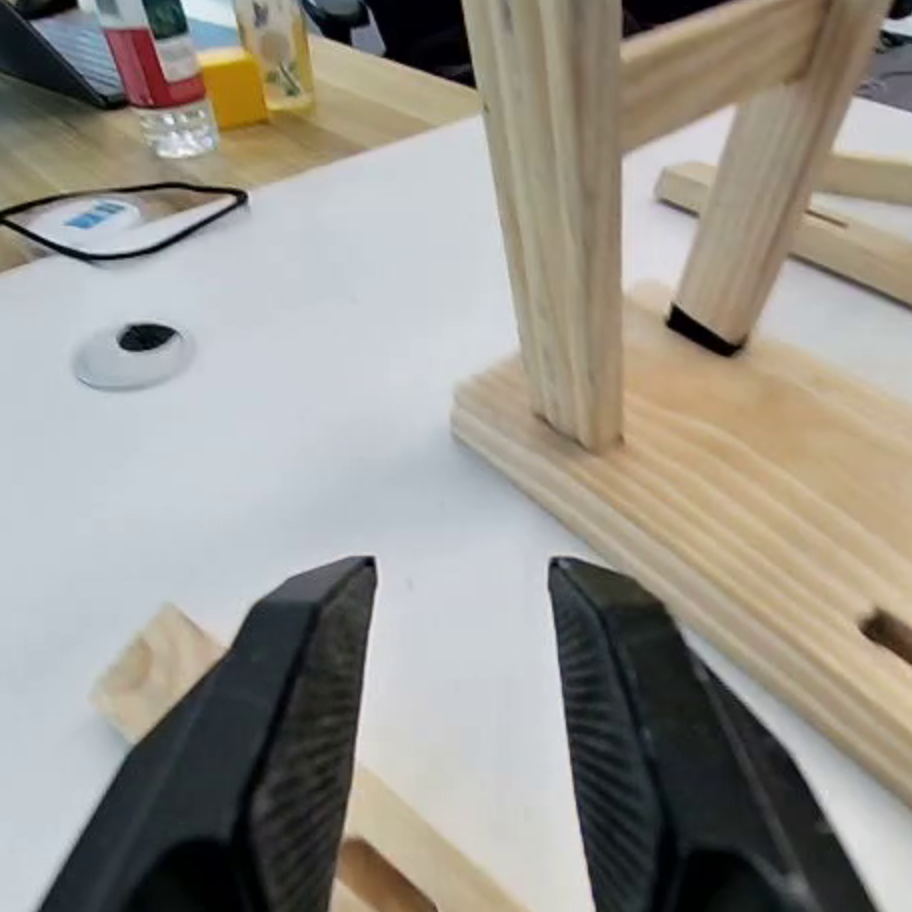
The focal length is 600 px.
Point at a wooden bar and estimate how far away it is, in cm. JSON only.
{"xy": [723, 55], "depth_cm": 18.0}
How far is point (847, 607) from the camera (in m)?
0.197
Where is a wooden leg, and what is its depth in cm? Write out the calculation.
Location: (785, 129)
Edge pixels: (728, 140), (817, 176)
Size in pixels = √((817 - 728)² + (176 - 140)²) = 96 px
Real size ≈ 3.6 cm
Depth = focal length × real size / size in pixels = 600 × 3.6 / 96 = 22.5 cm
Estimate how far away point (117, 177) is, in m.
0.491
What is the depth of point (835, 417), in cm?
25.6
